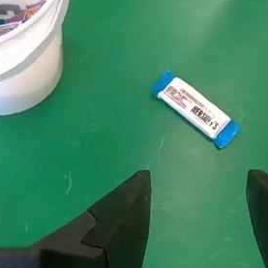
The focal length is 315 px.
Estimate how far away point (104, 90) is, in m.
0.32
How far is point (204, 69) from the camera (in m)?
0.34
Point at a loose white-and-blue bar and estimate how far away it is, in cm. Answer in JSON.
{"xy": [196, 110], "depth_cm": 31.3}
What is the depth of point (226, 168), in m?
0.30
